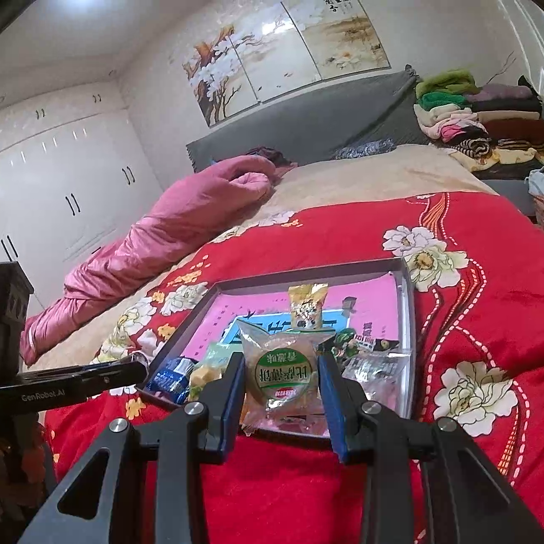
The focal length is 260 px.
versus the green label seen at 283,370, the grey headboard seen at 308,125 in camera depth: farther
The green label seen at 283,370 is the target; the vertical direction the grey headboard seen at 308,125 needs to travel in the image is down.
